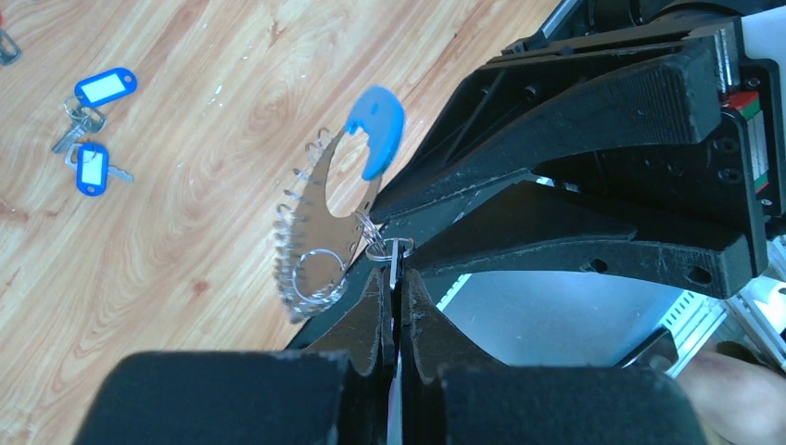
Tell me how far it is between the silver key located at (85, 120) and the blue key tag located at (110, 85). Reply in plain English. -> Roughly 3.8 cm in a straight line.
